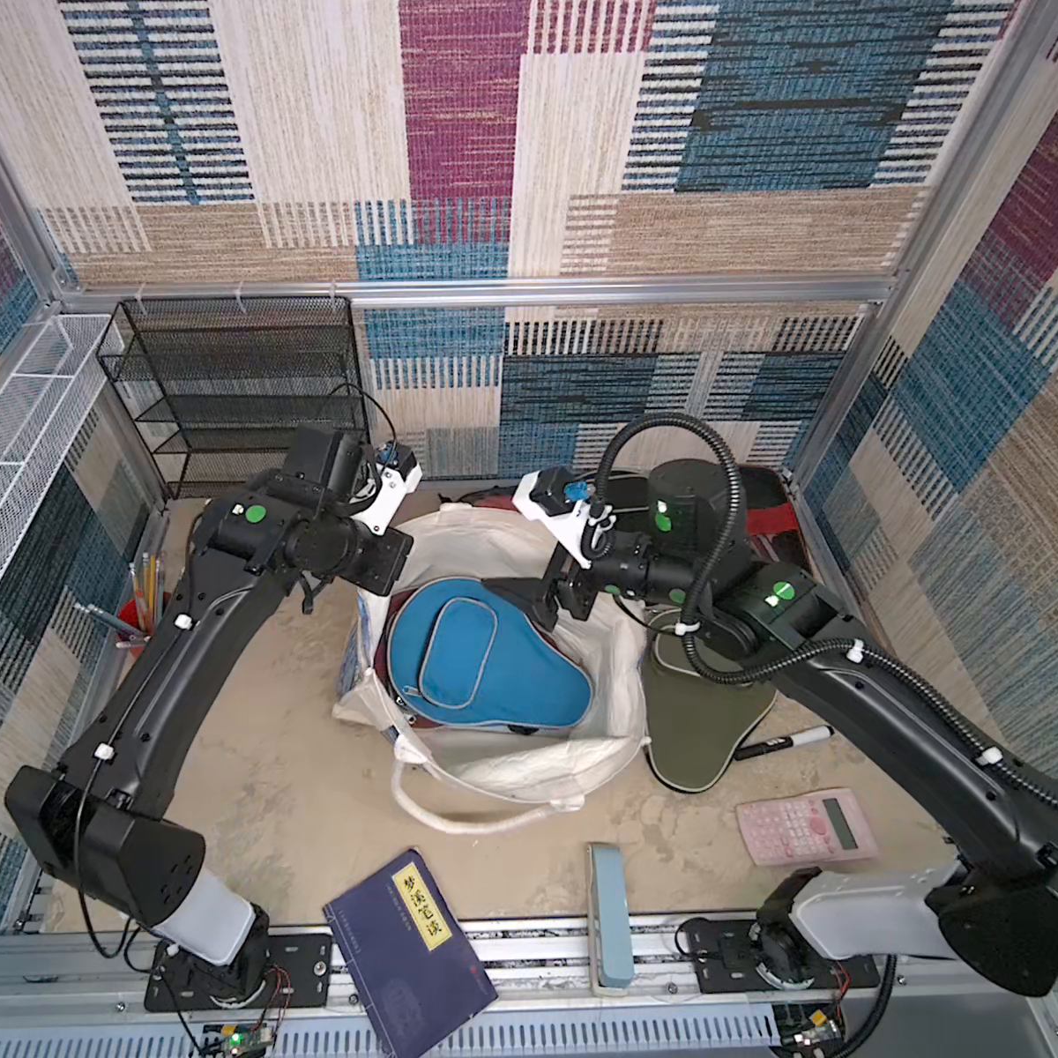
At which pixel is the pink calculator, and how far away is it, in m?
(813, 827), 0.830 m
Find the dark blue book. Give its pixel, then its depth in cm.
(399, 941), 76.3 cm
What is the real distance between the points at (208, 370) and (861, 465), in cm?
106.9
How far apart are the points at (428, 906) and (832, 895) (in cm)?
42.4
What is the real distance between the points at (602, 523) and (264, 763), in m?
0.607
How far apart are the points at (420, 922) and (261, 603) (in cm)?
49.3
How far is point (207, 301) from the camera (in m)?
0.937
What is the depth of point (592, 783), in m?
0.674
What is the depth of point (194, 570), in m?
0.488
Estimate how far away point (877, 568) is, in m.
1.056
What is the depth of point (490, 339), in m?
1.049
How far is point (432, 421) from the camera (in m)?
1.165
